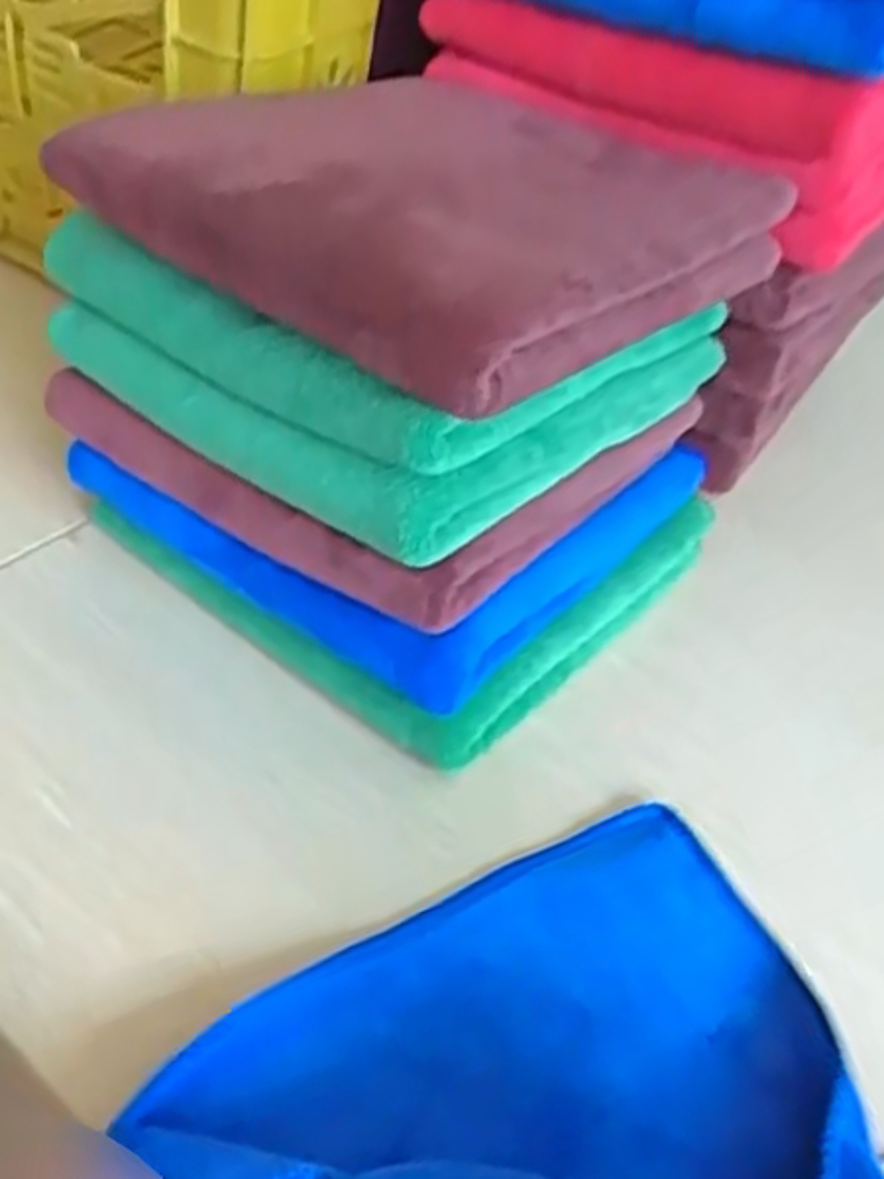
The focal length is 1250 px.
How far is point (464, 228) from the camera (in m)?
0.380
